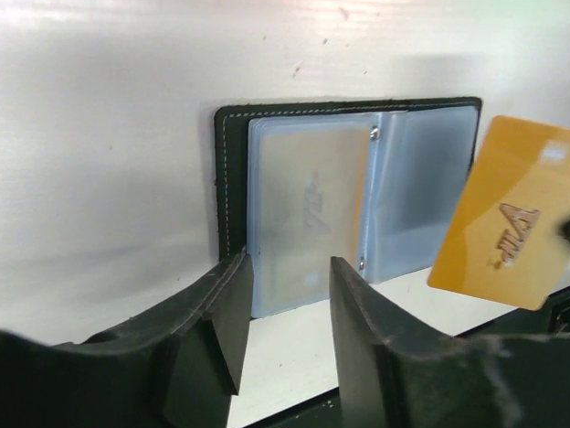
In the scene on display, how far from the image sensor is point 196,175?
6.42 inches

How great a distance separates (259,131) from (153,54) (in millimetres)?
47

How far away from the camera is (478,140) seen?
0.769 ft

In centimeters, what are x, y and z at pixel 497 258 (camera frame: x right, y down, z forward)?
(9.6, 2.0, 17.3)

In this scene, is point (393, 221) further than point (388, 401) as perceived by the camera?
Yes

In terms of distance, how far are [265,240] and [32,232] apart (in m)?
0.089

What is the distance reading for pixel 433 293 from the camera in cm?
27.1

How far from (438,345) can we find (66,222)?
0.134m

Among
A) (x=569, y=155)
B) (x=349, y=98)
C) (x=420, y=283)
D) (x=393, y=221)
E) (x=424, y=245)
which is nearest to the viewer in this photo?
(x=569, y=155)

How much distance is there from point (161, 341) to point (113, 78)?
0.104 m

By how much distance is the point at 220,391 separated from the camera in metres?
0.100

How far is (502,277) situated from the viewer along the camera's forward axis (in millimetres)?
175

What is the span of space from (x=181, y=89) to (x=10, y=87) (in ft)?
0.172

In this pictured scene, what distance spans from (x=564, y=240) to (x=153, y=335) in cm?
16.7

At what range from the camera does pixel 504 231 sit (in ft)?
0.553

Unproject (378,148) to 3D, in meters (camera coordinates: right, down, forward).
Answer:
(0.046, -0.032, 0.193)

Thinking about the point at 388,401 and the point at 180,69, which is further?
the point at 180,69

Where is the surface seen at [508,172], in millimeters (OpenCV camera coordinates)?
(93, -17, 160)

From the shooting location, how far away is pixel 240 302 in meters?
0.128

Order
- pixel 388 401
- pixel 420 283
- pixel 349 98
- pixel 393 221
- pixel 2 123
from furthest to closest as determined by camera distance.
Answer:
pixel 420 283
pixel 393 221
pixel 349 98
pixel 2 123
pixel 388 401

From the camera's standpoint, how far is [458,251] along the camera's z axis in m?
0.178

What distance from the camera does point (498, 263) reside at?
0.174 m

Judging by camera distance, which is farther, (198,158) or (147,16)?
(198,158)
